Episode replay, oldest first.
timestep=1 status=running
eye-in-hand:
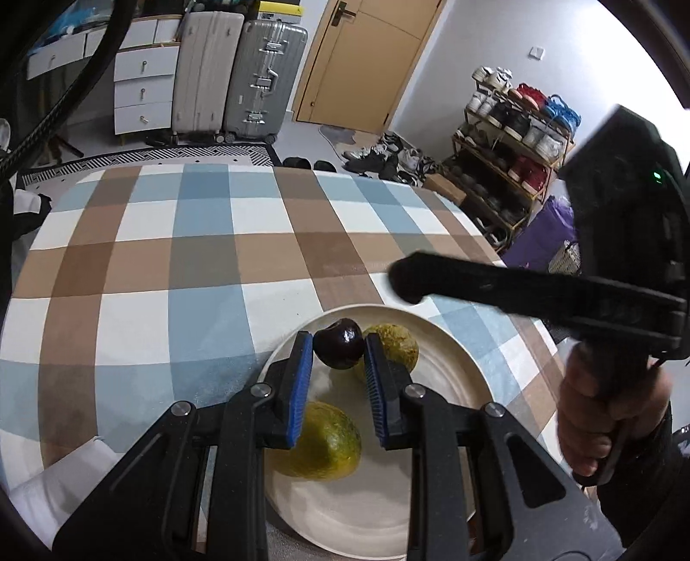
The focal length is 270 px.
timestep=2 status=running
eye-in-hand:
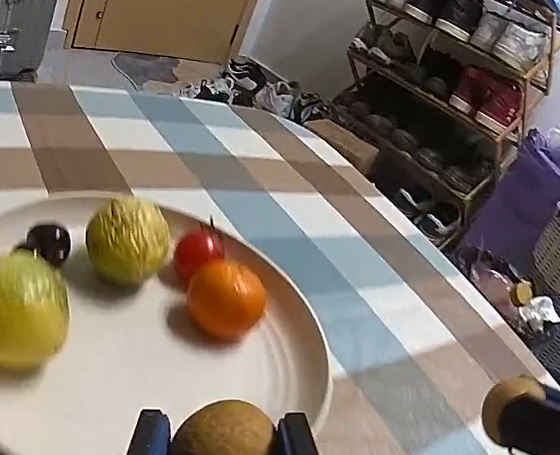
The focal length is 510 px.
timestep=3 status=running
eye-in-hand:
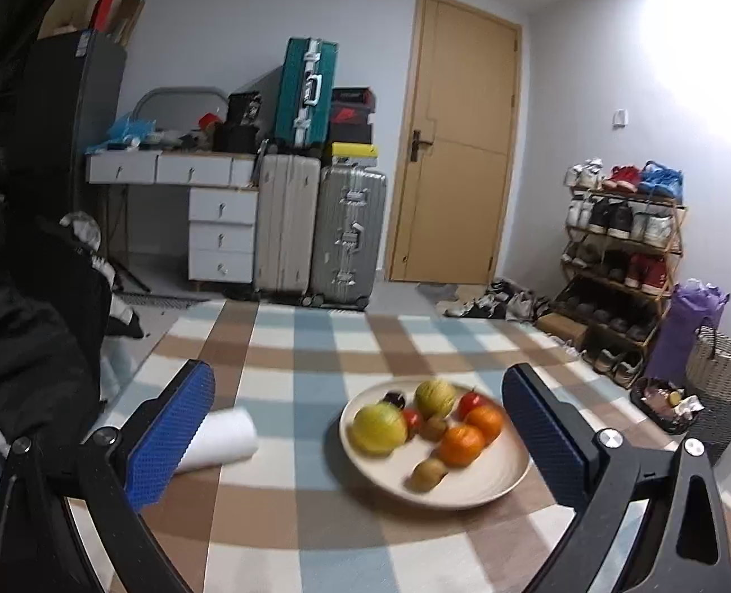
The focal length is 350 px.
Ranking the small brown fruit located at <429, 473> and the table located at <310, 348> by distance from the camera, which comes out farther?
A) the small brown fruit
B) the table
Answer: B
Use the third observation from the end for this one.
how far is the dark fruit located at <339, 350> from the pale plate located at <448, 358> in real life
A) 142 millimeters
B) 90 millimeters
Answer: A
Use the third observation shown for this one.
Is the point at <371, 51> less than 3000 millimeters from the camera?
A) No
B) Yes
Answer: B
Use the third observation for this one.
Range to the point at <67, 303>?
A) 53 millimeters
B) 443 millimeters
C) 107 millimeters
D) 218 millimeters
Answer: B
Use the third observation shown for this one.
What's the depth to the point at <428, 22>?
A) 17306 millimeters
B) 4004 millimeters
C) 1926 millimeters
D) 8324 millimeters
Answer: C
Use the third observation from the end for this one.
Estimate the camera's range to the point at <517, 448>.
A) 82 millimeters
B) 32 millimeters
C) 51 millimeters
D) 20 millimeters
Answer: C
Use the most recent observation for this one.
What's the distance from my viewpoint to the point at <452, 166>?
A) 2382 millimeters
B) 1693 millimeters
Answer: A
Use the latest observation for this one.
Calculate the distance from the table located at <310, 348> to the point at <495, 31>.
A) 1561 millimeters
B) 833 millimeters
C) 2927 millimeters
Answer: C
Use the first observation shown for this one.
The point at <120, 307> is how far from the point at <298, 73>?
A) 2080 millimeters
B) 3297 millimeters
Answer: A
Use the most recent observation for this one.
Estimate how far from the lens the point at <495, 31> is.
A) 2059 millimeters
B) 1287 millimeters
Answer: A
